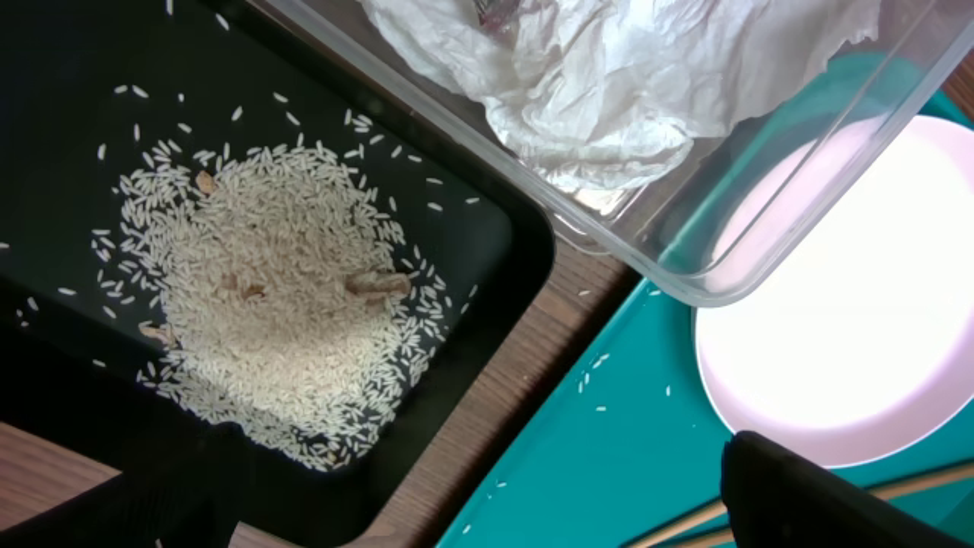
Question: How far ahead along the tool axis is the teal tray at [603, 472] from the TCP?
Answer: Roughly 133mm.

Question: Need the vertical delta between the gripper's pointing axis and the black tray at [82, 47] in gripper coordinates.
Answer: Up 68mm.

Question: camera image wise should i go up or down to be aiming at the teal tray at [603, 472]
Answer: Down.

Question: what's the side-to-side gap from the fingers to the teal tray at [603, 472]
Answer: Right 66mm.

